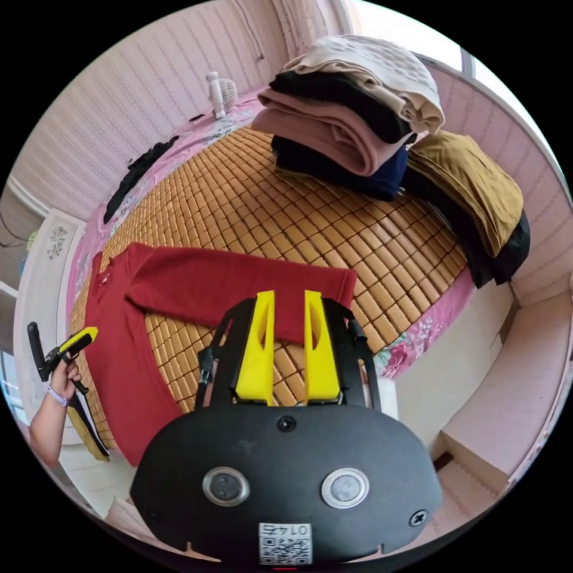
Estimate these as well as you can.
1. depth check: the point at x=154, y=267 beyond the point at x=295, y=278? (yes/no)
yes
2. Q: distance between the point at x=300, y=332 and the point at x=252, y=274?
104 millimeters
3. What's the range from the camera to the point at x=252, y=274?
234 millimeters
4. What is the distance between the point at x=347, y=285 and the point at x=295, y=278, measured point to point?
70 millimeters
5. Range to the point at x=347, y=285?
207 millimeters
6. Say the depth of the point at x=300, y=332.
204 millimeters
